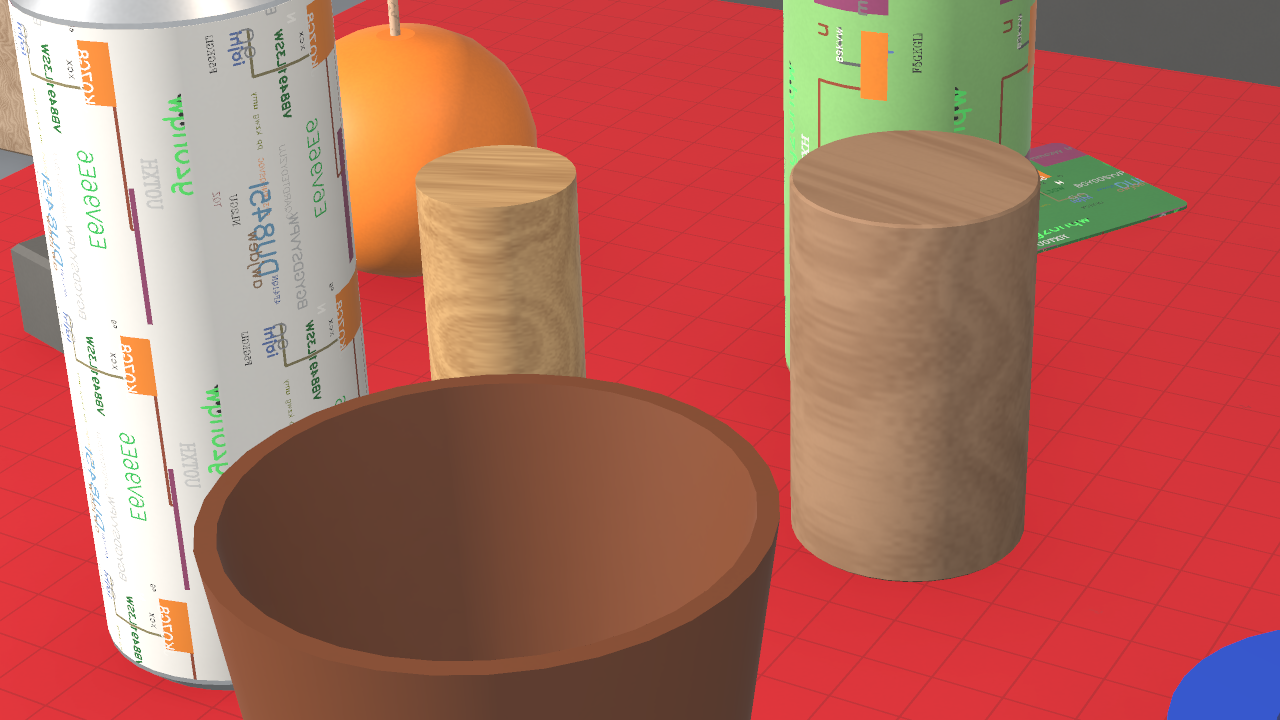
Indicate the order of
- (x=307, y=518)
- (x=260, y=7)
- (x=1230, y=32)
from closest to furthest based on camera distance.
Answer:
(x=307, y=518), (x=260, y=7), (x=1230, y=32)

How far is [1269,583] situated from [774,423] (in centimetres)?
11.5

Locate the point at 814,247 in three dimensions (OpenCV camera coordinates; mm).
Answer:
(32, -21, 442)

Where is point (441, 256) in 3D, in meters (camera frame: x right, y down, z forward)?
(-0.036, -0.019, 0.427)

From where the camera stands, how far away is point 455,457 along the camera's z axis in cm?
35.2

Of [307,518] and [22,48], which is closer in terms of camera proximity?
[307,518]

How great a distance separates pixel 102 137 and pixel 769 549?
5.68 inches

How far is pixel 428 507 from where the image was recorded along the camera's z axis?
0.353m

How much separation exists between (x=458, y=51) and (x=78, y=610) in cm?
17.8

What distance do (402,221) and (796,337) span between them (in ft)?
0.461

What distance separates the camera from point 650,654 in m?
0.289

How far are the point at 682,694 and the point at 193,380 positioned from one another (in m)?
0.140

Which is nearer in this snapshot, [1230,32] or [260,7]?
[260,7]

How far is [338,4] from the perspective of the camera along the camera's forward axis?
3111mm

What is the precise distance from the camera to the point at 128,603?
0.433 meters

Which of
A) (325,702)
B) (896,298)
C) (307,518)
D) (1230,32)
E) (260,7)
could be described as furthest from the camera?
(1230,32)

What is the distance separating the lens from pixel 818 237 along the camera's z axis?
44.0cm

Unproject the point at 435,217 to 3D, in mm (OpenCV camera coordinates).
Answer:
(-36, -25, 424)

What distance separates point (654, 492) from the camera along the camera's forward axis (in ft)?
1.136

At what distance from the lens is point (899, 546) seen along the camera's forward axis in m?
0.460

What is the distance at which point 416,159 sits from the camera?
1.838ft

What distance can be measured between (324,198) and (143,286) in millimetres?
34

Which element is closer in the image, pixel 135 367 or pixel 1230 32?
pixel 135 367
